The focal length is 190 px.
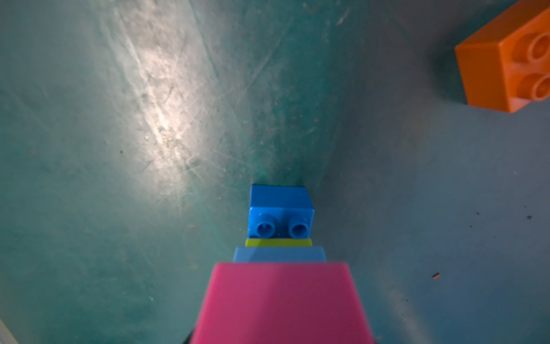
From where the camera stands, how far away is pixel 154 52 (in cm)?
8.0

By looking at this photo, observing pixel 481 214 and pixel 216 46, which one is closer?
pixel 216 46

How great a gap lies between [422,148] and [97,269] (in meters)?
0.21

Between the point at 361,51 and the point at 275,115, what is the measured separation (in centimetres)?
4.6

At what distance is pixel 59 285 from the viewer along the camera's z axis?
0.401ft

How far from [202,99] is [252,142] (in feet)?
0.10

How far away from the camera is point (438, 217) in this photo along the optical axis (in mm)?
129

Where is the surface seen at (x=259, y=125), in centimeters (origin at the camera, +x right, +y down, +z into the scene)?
(-0.7, -1.9, 9.5)

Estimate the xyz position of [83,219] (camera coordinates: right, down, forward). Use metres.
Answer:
(-0.105, 0.026, 0.106)

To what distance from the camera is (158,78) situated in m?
0.08

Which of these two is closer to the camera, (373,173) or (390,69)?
(390,69)

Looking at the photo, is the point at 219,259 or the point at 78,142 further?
the point at 219,259

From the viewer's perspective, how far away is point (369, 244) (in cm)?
13.3

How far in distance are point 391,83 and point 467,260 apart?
152 mm

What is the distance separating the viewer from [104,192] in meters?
0.10

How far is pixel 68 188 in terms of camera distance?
0.10m

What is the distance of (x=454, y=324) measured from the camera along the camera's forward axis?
0.18 m
